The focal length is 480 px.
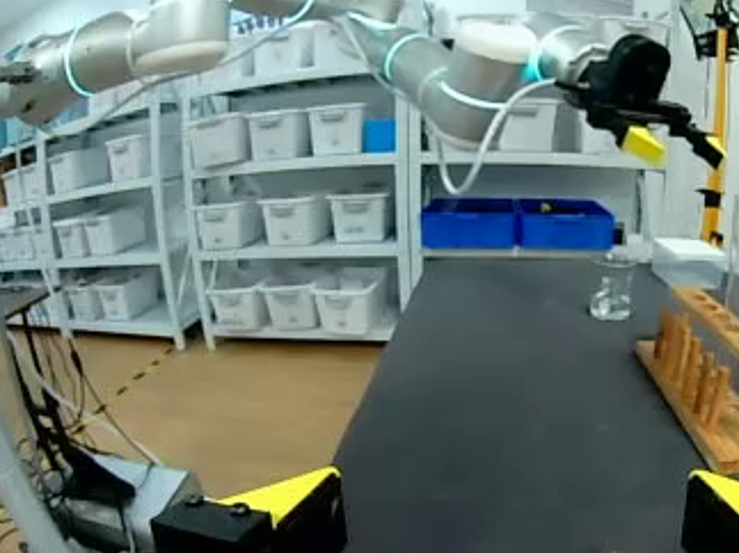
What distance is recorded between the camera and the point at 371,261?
2.57 metres

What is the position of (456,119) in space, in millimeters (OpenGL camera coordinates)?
(110, 216, -634)

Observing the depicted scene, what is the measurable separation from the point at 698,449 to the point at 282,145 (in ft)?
7.23

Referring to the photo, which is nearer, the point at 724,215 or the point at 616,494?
the point at 616,494

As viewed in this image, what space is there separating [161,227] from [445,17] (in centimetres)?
187.2

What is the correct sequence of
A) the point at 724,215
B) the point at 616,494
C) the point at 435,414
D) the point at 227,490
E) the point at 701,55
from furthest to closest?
the point at 724,215 → the point at 701,55 → the point at 227,490 → the point at 435,414 → the point at 616,494

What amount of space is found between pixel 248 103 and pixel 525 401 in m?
2.65

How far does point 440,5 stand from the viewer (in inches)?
92.38

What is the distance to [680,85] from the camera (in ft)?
6.80

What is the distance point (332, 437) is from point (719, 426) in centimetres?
153.7

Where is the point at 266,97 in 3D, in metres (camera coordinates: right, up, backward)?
(-0.641, 1.010, -2.618)

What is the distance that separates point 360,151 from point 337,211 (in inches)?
11.70

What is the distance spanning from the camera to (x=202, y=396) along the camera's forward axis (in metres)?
2.11

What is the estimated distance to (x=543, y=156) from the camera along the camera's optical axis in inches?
76.34

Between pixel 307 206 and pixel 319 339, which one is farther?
pixel 319 339

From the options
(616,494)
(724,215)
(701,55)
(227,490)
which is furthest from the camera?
(724,215)

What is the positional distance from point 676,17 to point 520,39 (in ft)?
5.88

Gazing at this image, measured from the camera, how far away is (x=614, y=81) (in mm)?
439

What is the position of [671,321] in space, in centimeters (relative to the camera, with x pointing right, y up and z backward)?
(30.2, -4.3, -41.8)

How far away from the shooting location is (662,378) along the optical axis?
409 mm

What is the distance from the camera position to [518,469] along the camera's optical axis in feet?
1.11

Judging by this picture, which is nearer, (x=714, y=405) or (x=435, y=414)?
(x=714, y=405)

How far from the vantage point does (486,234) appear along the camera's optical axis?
6.647 ft
